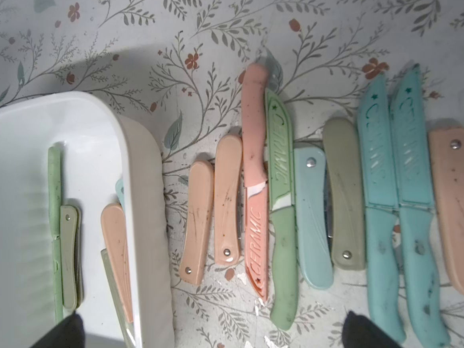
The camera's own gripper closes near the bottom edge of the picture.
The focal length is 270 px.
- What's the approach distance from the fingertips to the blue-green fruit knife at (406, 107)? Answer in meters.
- ~0.113 meters
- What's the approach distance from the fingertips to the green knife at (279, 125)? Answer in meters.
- ~0.134 meters
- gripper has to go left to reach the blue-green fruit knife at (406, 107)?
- no
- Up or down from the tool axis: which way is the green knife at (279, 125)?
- up
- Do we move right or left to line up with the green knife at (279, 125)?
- right
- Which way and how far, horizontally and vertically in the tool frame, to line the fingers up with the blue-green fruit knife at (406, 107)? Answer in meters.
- right by 0.121 meters, then up by 0.049 meters
